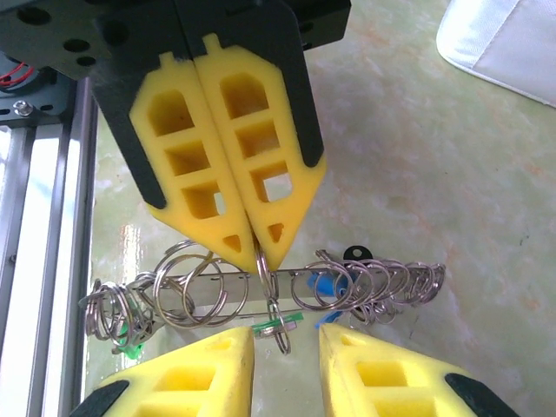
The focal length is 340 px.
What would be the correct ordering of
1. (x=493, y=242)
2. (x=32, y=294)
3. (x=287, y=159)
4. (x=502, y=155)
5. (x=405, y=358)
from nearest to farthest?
(x=405, y=358), (x=287, y=159), (x=32, y=294), (x=493, y=242), (x=502, y=155)

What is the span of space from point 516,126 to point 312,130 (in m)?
0.319

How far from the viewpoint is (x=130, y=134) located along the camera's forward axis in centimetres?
8.7

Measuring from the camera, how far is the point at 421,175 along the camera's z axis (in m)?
0.290

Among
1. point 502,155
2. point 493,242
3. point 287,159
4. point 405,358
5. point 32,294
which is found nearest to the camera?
point 405,358

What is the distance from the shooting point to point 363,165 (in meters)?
0.292

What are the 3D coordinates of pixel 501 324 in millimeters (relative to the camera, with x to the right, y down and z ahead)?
(158, 83, 239)

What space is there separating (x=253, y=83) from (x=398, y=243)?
20.9 centimetres

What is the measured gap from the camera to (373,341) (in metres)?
0.079

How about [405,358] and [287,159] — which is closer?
[405,358]

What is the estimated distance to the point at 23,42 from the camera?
0.284 feet

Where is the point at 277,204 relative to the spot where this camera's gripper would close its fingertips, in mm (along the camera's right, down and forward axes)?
(-3, -38, 3)

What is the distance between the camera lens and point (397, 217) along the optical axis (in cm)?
27.2

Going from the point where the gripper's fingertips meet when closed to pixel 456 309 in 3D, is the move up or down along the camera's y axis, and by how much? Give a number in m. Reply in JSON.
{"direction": "down", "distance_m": 0.036}

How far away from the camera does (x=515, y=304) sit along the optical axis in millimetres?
246

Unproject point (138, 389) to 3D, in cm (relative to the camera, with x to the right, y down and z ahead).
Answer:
(-2.6, 3.3, 6.1)

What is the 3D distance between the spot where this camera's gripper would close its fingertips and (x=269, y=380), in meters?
0.147

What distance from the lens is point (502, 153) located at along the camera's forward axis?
0.994ft

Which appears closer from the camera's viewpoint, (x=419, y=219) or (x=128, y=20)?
(x=128, y=20)

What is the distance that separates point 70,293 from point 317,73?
0.286 metres

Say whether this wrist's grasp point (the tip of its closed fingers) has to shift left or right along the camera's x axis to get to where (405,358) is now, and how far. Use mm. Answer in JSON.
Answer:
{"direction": "right", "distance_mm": 24}

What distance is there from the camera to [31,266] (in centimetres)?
24.5

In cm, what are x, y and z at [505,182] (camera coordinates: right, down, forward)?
(19.5, -2.3, 29.0)

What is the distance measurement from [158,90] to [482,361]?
25.9 centimetres

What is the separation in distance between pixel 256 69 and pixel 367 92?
27.2 cm

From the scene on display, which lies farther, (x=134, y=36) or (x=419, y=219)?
(x=419, y=219)

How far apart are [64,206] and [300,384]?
8.76 inches
